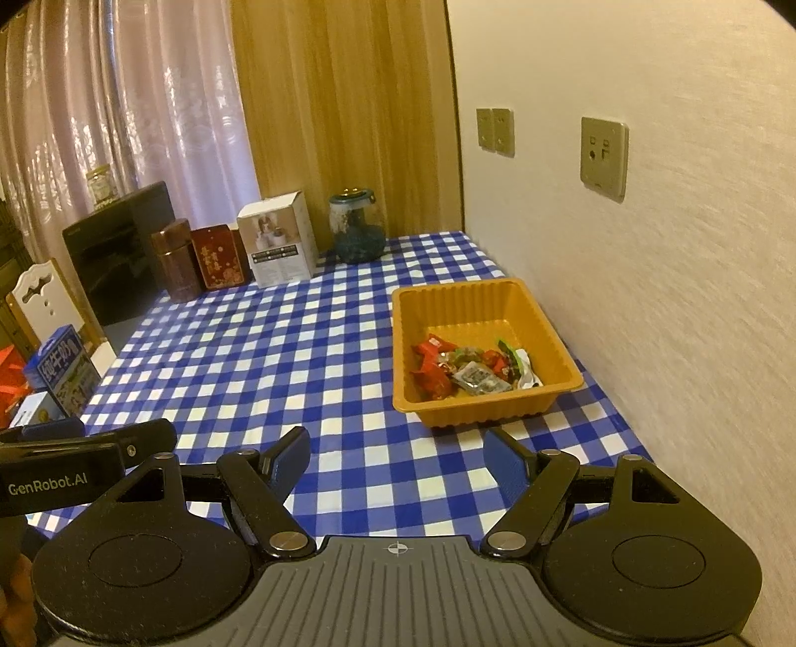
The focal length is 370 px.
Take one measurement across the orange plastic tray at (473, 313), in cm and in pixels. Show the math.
Physical size: about 21.2 cm
Edge pixels: (393, 359), (563, 343)
Size in pixels = sqrt((563 - 393)^2 + (359 - 343)^2) = 171 px
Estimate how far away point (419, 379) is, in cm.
45.4
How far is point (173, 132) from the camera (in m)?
1.296
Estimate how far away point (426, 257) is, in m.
0.833
